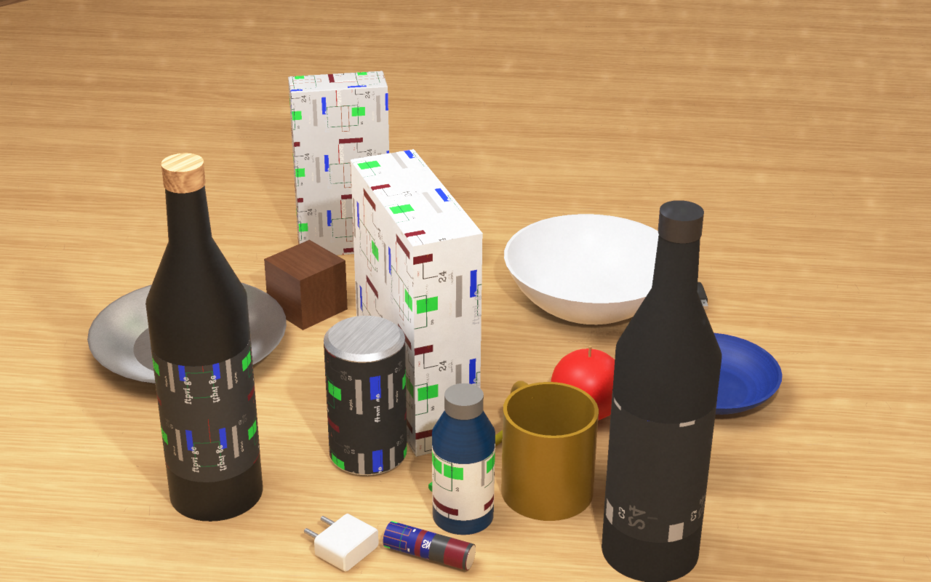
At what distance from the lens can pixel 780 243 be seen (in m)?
1.577

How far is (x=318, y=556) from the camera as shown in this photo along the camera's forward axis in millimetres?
1142

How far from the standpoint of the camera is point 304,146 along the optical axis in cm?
147.7

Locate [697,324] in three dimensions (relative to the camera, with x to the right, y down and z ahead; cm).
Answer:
(16.2, 2.3, 102.8)

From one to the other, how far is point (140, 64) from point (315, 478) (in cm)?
93.7

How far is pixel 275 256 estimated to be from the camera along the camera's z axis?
56.46 inches

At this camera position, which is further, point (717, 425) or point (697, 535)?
point (717, 425)

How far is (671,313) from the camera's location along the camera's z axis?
102.2cm

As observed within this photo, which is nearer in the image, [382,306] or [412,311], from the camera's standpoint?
[412,311]

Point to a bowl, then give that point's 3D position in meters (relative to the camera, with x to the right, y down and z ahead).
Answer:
[584, 266], at (0.122, -0.025, 1.511)

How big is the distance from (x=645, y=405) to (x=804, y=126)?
0.883 metres

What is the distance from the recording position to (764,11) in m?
2.171

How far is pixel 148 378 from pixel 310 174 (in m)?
0.291

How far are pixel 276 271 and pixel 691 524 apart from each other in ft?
1.676

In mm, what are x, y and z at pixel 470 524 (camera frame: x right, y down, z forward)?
(4, 184, 1165)

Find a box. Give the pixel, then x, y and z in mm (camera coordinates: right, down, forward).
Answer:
(419,278), at (-36, -9, 1166)

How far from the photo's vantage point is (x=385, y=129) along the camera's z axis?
148.2cm

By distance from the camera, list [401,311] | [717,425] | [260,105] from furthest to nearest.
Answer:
[260,105] → [717,425] → [401,311]

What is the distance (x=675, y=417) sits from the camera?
3.425 ft
